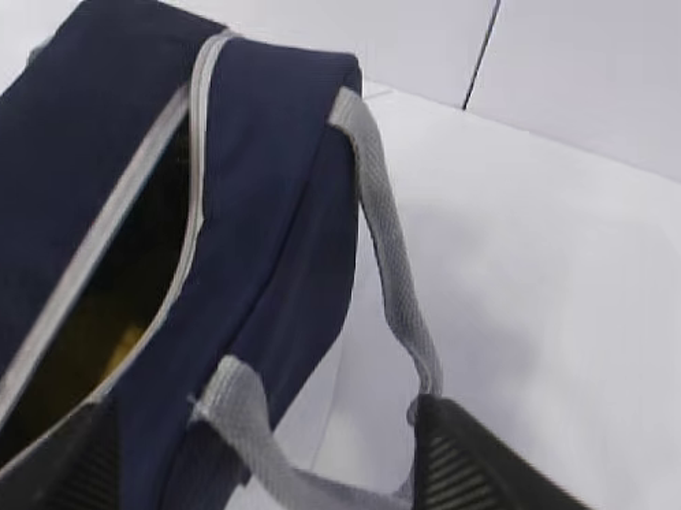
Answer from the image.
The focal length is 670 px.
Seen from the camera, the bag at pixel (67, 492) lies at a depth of 9.2 cm.
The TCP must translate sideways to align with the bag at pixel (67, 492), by 2.7 cm left.
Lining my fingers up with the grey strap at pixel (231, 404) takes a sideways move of 0.7 cm left.
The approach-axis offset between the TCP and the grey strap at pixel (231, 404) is 4.0 cm.
